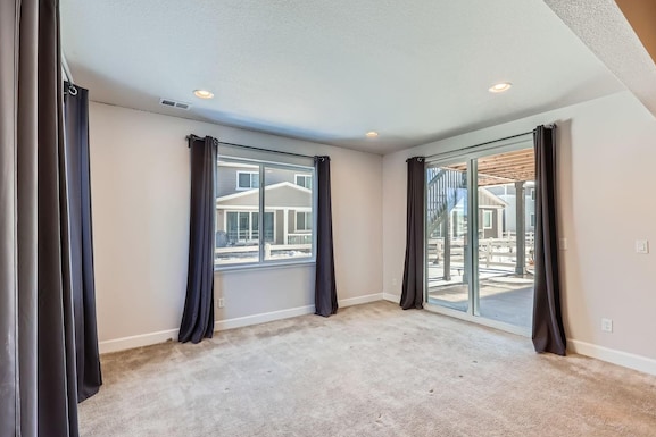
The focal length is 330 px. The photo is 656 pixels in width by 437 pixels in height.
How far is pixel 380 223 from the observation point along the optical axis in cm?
565

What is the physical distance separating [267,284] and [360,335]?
1408 mm

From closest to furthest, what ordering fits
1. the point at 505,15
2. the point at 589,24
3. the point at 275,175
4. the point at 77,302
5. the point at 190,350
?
the point at 589,24, the point at 505,15, the point at 77,302, the point at 190,350, the point at 275,175

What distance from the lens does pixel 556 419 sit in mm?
2156

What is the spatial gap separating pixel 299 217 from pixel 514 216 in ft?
9.22

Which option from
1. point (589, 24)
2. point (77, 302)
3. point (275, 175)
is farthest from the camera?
point (275, 175)

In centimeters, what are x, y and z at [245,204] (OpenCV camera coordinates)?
(-109, -18, 440)

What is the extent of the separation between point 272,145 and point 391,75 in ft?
7.26

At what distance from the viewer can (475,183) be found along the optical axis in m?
4.37

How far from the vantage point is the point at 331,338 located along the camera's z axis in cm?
373

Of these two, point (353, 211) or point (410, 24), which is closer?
point (410, 24)

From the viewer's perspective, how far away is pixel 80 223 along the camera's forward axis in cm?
253

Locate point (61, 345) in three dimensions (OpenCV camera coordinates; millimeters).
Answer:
(-850, 408, 1074)

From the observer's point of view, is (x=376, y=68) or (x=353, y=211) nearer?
(x=376, y=68)

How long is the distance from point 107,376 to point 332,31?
3234 millimetres

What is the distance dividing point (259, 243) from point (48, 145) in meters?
3.44

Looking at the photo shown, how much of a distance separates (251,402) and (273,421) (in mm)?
309

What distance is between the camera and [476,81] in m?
2.80

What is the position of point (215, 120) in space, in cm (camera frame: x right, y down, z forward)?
(-131, -114, 394)

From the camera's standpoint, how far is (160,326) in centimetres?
368

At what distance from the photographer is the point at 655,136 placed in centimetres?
288

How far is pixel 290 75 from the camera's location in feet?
8.91

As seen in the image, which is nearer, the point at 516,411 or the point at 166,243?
the point at 516,411
